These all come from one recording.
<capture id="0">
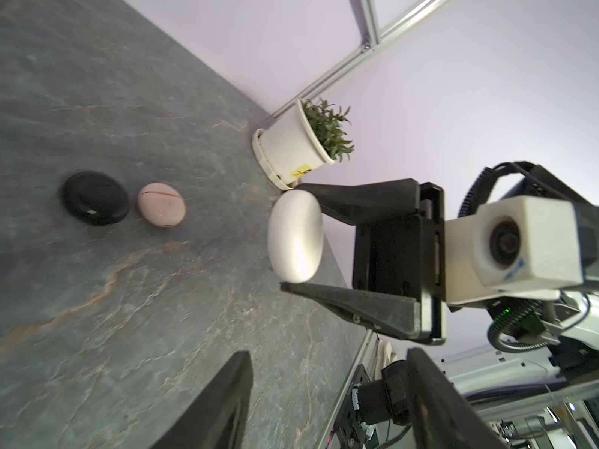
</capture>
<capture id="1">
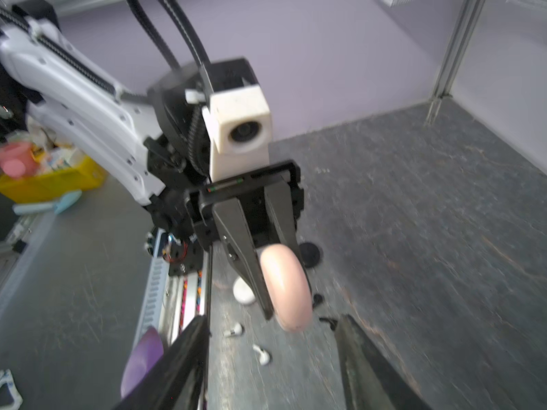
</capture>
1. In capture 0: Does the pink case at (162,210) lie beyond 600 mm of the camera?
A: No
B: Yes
A
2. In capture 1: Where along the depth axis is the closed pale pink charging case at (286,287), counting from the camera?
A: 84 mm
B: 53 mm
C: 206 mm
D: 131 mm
D
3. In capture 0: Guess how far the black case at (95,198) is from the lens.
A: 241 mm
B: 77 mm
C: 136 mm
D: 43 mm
A
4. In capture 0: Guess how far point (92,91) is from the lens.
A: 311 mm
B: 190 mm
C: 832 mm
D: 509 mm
A
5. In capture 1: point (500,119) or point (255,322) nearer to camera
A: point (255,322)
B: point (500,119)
A
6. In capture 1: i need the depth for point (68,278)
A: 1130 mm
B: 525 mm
B
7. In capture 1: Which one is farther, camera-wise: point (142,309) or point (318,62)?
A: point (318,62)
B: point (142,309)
A
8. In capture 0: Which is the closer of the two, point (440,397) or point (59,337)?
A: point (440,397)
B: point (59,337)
A
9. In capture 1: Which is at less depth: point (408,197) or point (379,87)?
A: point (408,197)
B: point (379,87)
A
